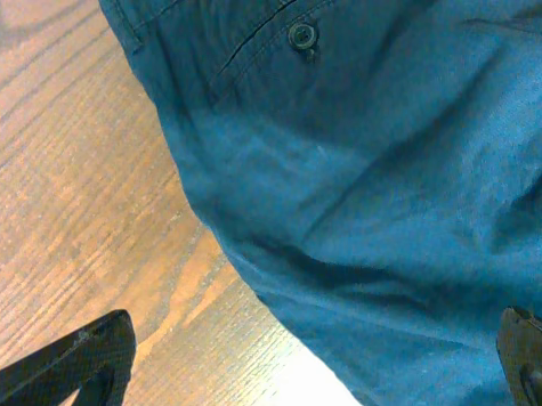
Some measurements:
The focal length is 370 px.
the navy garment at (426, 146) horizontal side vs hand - Right
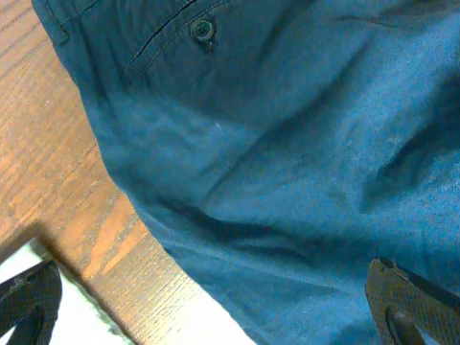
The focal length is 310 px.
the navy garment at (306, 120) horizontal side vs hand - Right
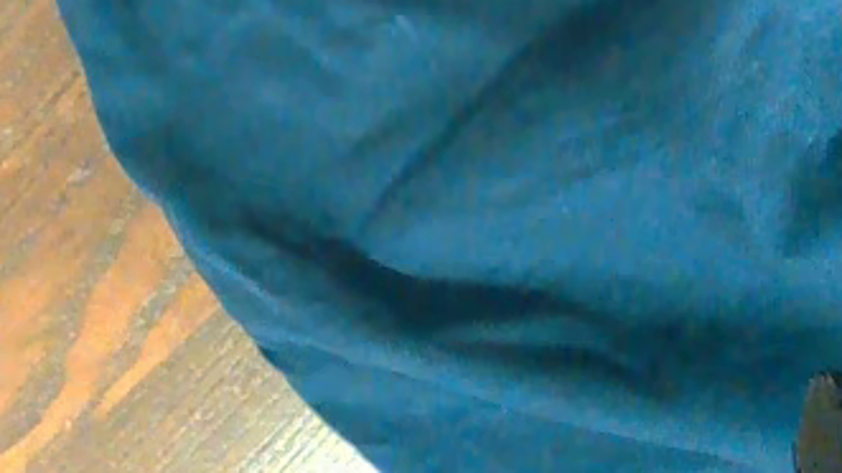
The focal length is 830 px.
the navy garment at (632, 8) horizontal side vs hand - Right
